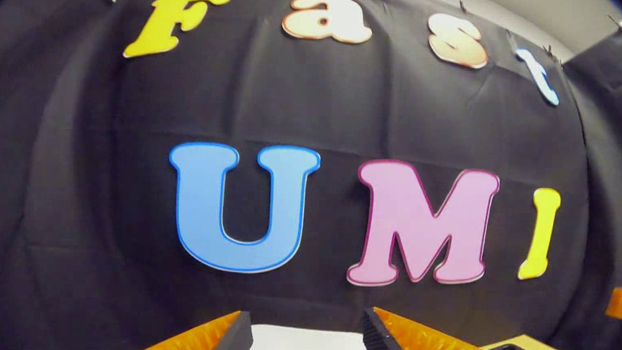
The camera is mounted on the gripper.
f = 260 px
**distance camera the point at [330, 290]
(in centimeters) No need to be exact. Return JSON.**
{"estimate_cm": 53}

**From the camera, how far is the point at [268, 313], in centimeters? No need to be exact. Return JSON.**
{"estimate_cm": 52}

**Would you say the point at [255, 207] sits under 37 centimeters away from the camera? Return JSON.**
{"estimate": false}

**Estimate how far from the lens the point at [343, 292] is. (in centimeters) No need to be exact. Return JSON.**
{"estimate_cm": 52}

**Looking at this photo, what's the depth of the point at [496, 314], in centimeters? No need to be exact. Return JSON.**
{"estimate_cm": 50}

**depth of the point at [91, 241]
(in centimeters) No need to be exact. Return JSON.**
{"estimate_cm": 48}

